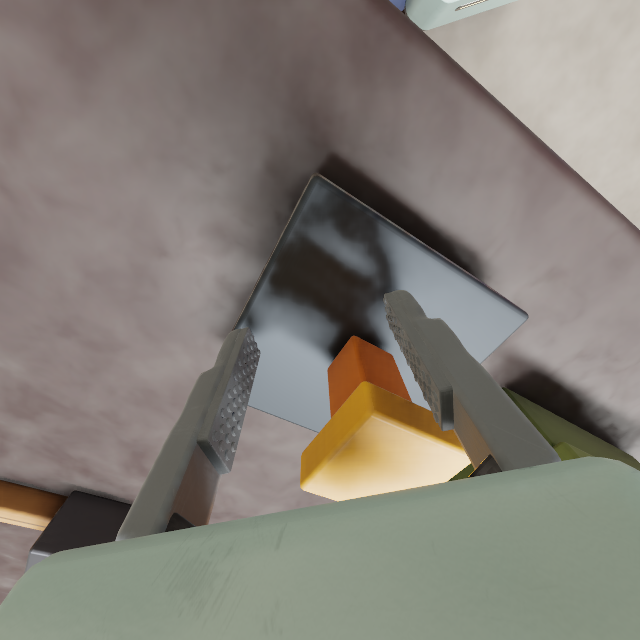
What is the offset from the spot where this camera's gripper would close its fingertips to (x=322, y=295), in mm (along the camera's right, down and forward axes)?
(2, -11, 2)

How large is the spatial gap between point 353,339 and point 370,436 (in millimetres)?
59

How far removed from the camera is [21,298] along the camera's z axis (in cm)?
18.2

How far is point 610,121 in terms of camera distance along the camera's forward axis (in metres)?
0.902

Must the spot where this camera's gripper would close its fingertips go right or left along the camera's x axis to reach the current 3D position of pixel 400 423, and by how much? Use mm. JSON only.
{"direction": "right", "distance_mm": 25}

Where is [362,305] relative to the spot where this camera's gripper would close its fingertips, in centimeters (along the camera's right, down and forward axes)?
(2.2, -0.6, 0.6)

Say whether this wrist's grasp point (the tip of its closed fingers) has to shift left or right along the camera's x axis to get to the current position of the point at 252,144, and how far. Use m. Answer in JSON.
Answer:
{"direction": "left", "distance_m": 0.034}

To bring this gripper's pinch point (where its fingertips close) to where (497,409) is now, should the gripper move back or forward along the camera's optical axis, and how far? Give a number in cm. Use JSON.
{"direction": "back", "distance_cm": 7.4}

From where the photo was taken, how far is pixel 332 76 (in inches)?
5.23

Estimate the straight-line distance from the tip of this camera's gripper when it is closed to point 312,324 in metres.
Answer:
0.011

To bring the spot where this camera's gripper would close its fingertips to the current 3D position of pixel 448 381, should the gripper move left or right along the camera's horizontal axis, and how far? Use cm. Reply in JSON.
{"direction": "right", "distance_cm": 3.3}

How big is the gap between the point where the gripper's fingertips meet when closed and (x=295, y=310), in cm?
1.4

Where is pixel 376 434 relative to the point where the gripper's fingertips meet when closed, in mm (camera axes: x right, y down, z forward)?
(18, 35, -49)

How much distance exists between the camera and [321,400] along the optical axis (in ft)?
0.559

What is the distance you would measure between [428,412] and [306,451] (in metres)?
0.047

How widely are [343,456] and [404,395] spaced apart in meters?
0.042

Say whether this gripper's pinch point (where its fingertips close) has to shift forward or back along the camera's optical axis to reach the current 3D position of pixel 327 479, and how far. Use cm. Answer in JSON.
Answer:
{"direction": "back", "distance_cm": 3.9}

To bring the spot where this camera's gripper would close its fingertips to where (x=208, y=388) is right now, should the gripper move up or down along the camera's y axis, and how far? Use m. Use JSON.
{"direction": "down", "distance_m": 0.023}

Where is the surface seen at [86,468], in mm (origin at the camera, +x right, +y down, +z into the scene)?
(-217, 138, 265)

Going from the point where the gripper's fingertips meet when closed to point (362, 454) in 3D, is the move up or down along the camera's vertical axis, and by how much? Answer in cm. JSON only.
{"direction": "down", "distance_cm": 4.3}
